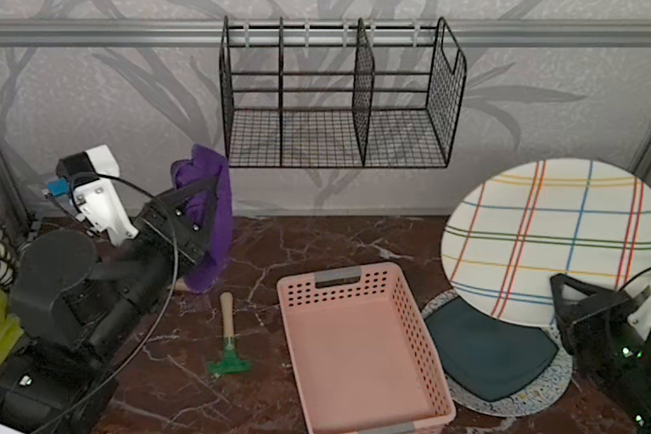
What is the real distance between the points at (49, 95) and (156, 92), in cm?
18.3
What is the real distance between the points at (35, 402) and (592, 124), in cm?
104.9
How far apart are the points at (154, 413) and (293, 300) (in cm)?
28.7
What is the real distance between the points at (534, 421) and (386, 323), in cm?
27.6
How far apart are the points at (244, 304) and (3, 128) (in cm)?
52.6
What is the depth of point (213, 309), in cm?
108.5
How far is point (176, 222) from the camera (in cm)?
53.8
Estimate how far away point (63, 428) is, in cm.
47.3
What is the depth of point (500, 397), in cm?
95.7
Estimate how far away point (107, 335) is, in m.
0.519
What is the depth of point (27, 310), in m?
0.446
